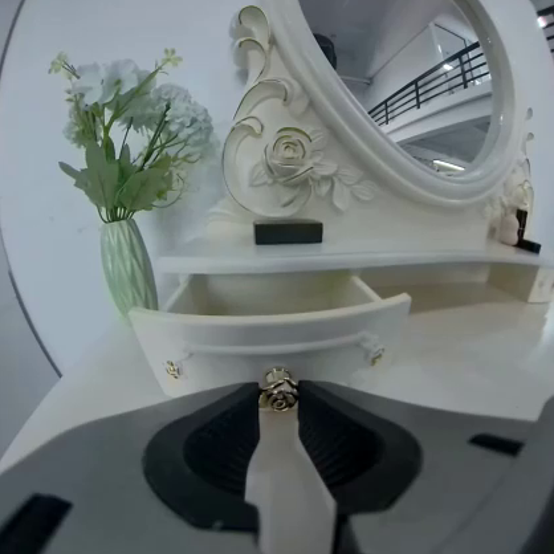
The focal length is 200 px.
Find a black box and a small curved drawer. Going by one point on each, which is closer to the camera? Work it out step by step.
Black box: pixel (286, 232), depth ≈ 17.2 cm
Small curved drawer: pixel (273, 338), depth ≈ 10.1 cm
Compare the depths: 10.1 < 17.2
Closer to the camera: small curved drawer
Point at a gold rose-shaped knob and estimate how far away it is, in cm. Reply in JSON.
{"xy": [278, 388], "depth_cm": 9.8}
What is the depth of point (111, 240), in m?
0.167
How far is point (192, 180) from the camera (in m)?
0.201
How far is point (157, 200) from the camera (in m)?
0.191
